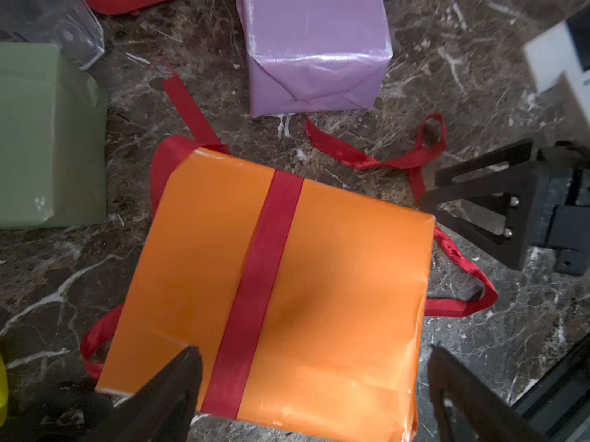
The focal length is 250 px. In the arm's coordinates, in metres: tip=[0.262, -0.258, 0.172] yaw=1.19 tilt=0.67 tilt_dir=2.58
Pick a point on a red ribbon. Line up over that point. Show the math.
Red ribbon: pixel (267, 267)
Going straight down, the gripper lands at: (302, 330)
Offset right in the image ≈ -0.021 m
Offset up in the image ≈ 0.035 m
Image right, in the arm's axes = (cos(yaw), sin(yaw)) = (cos(1.19), sin(1.19)) = (0.372, 0.928)
Image up, in the arm's axes = (-sin(yaw), cos(yaw)) = (-0.928, 0.372)
Move = offset right · image right + offset up · image up = -0.021 · (0.372, 0.928) + 0.035 · (-0.928, 0.372) = (-0.040, -0.006) m
New position = tip + move = (0.262, -0.258) + (-0.040, -0.006) = (0.222, -0.264) m
Distance to move = √((-0.040)² + (-0.006)²) = 0.040 m
Already lined up (within 0.02 m)? 0.040 ≥ 0.02, so no
